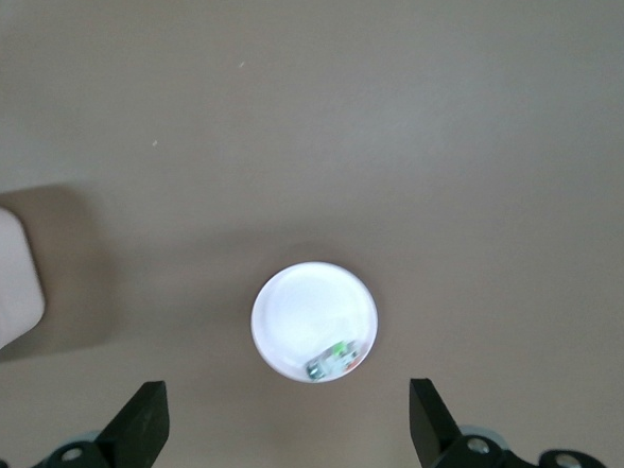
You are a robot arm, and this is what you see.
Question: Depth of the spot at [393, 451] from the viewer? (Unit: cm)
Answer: approximately 64.9 cm

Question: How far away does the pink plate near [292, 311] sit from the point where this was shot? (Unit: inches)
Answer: approximately 24.3 in

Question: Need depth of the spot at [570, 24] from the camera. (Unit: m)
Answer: approximately 0.546 m

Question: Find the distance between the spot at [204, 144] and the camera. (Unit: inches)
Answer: approximately 23.3 in

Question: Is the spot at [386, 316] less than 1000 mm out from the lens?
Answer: yes

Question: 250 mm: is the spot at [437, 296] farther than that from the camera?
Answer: yes

